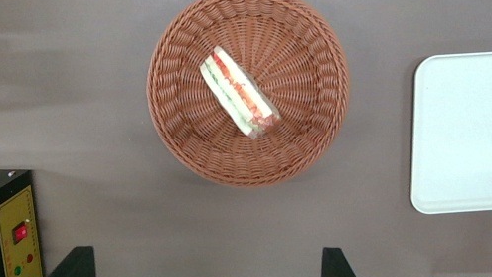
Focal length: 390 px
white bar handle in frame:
No
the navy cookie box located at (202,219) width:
Not in frame
estimated depth of the sandwich:
51.7 centimetres
round reddish-brown basket pixel:
(179,136)
cream tray (x, y):
(486,130)
yellow panel in frame:
Yes
